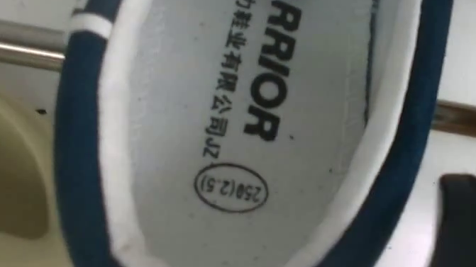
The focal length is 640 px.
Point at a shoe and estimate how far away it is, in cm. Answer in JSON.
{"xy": [249, 100], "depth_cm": 14.6}
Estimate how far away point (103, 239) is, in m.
0.094
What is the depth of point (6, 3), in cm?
25.3
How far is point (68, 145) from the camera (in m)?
0.099
